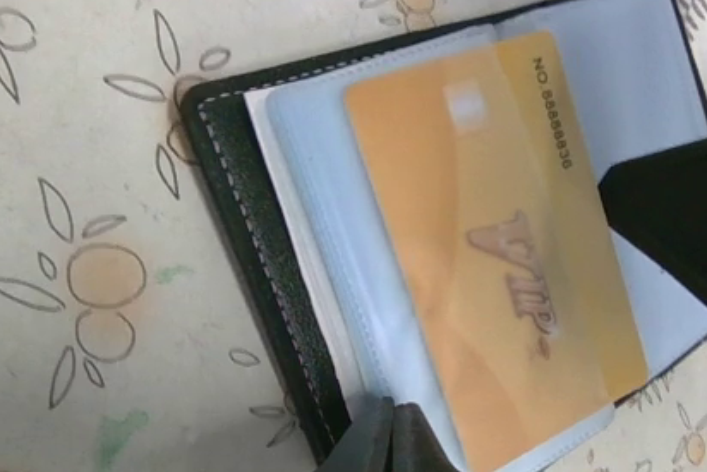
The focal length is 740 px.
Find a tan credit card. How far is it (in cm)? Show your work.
Pixel: (465, 129)
Endpoints: (444, 58), (567, 428)
Apparent size = √((567 - 444)² + (428 - 58)²) = 390 px
Physical size ≈ 8.4 cm
Depth = focal length × physical size / apparent size = 740 × 8.4 / 390 = 15.9 cm
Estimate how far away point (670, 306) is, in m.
0.197
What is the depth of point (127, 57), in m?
0.128
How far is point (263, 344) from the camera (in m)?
0.140
